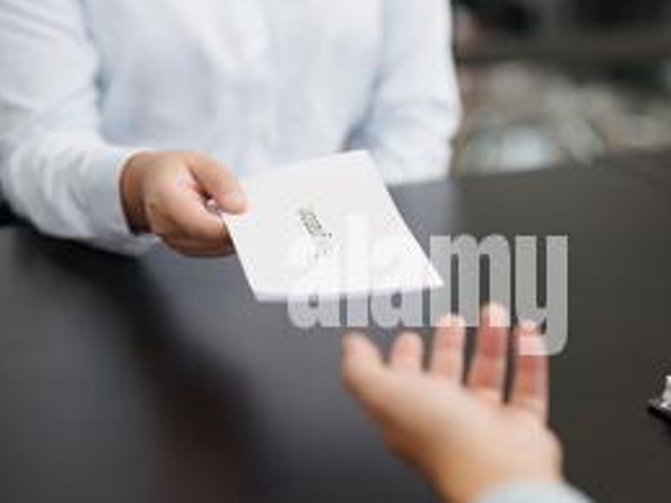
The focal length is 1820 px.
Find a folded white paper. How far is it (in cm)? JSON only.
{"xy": [327, 234], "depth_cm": 130.4}
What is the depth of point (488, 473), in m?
0.954
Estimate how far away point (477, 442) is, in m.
0.971
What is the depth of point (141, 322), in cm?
137.7
